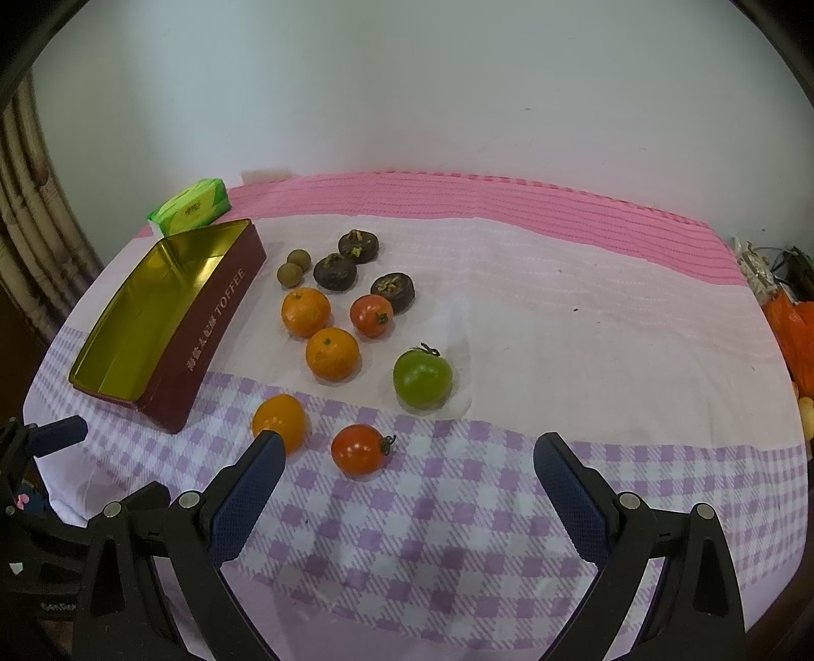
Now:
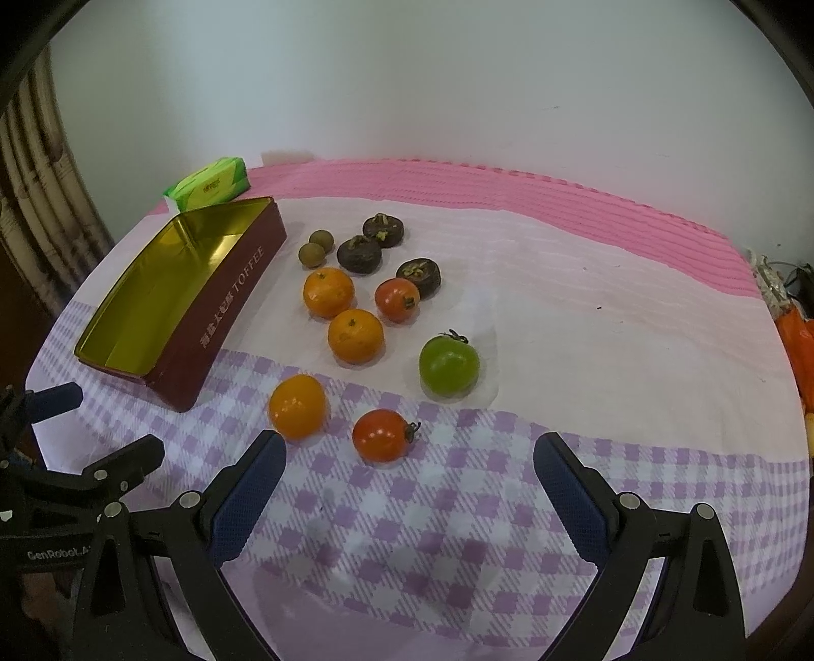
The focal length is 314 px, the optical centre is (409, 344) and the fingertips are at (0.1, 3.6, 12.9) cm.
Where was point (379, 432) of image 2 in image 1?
[356, 446]
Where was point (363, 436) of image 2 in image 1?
[341, 450]
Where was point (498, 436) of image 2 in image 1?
[473, 445]
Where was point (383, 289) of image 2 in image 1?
[357, 305]
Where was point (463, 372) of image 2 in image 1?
[436, 385]
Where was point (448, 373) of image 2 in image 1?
[421, 386]
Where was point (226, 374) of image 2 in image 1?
[213, 396]
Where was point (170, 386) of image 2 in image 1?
[161, 409]
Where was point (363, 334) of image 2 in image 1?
[337, 353]
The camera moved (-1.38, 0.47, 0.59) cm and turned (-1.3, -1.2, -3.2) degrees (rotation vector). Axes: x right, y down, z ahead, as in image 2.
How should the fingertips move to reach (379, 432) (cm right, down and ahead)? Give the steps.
In image 1: (356, 446)
Lens distortion: too large to triangulate
Depth by eye ~ 16.3 cm
Right of the camera = (x - centre x) * depth / focal length = (379 - 409) * 16.3 / 314 = -1.6 cm
Down from the camera = (y - centre y) * depth / focal length = (432 - 344) * 16.3 / 314 = 4.6 cm
Offset = (right, down, depth) - fingertips = (-1.6, 4.6, 16.3) - (0.1, 3.6, 12.9) = (-1.7, 1.0, 3.4) cm
Is that point where the fingertips would close? no
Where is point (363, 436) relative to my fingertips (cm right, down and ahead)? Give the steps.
In image 1: (341, 450)
Lens distortion: too large to triangulate
Depth by eye ~ 16.5 cm
Right of the camera ~ -2.5 cm
Down from the camera ~ 5.0 cm
Offset = (right, down, depth) - fingertips = (-2.5, 5.0, 16.5) - (0.1, 3.6, 12.9) = (-2.6, 1.4, 3.6) cm
Is that point where the fingertips would close? no
